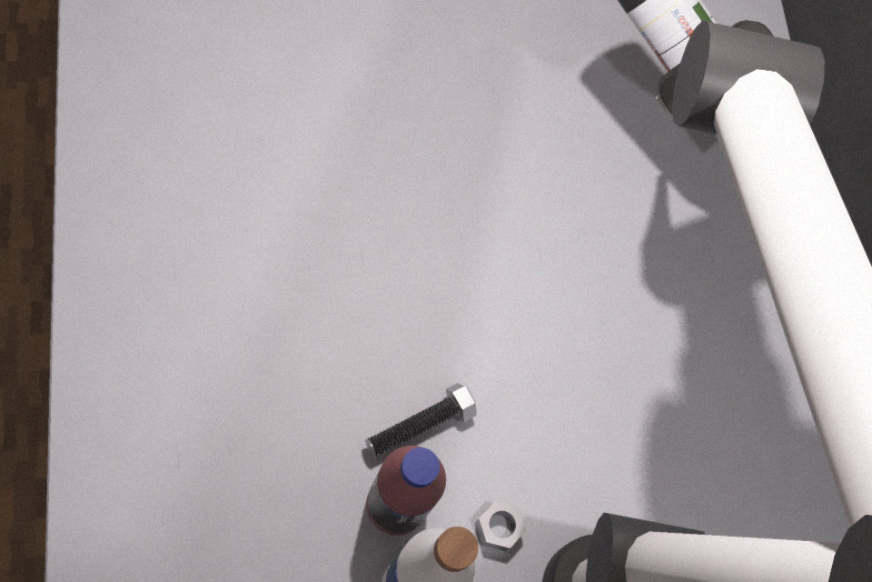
The camera depth at the bolt seen at column 425, row 420 is 43 inches.
Measured point to point, the bottle seen at column 436, row 557 and the point at column 569, row 550 are 9 inches apart.
Relative to the camera, the point at column 569, row 550 sits at a depth of 41 inches.
The range from the camera to the nut seen at column 513, row 520 is 42 inches.
The range from the camera to the point at column 837, row 373 is 23 inches.
The straight-line distance between the nut seen at column 513, row 520 and the bolt seen at column 425, row 420 is 5 inches.
Looking at the bottle seen at column 436, row 557 and the point at column 771, row 254, what sits nearer the lens is the point at column 771, row 254.
